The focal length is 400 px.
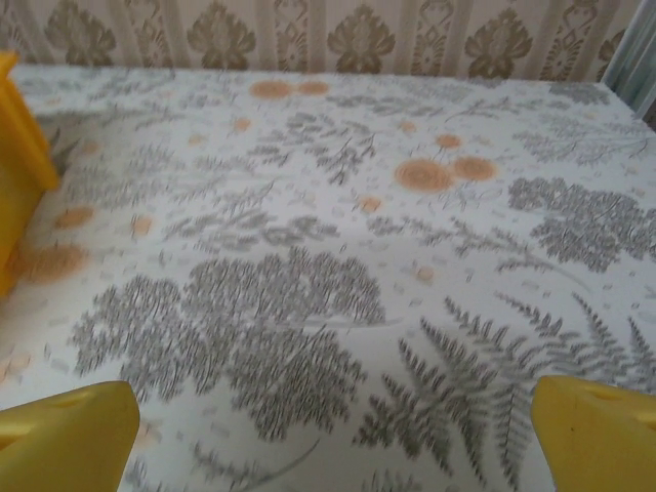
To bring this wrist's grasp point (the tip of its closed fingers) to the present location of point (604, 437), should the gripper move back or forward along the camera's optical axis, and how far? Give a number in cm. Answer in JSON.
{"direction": "back", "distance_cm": 2.2}

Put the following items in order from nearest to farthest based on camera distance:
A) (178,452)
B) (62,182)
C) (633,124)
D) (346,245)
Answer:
(178,452)
(346,245)
(62,182)
(633,124)

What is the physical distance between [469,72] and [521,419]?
0.372 meters

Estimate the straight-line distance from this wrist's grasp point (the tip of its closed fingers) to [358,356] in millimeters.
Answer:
100

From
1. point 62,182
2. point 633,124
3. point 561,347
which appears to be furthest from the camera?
point 633,124

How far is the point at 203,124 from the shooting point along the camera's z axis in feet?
1.094

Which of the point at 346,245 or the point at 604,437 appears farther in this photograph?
the point at 346,245

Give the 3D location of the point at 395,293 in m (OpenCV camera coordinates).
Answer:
(0.035, 0.026, 0.217)

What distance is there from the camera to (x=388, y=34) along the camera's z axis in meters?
0.399

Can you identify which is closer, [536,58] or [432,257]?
[432,257]

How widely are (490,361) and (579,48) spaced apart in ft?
1.263

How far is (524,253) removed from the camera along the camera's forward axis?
0.790 ft

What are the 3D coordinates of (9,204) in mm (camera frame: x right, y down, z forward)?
(-185, -24, 228)

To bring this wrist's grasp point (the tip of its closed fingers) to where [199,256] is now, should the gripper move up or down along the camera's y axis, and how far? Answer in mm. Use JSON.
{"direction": "up", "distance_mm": 29}

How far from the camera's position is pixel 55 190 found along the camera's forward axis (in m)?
0.270

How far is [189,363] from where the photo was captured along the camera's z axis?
0.186 metres

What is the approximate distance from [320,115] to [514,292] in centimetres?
22.0

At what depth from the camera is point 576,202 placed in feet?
0.905

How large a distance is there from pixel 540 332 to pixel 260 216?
173 millimetres

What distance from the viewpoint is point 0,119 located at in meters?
0.220

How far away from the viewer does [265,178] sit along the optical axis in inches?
11.19

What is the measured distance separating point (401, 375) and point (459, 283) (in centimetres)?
6.8

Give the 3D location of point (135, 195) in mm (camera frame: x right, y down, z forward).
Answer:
(-132, -34, 269)

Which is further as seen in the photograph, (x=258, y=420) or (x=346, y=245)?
(x=346, y=245)

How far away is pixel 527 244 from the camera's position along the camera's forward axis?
24.7 centimetres

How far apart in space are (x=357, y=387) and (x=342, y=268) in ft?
0.234

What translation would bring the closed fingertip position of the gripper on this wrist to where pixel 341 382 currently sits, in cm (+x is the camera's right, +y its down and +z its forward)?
(0.4, 2.7, 8.9)
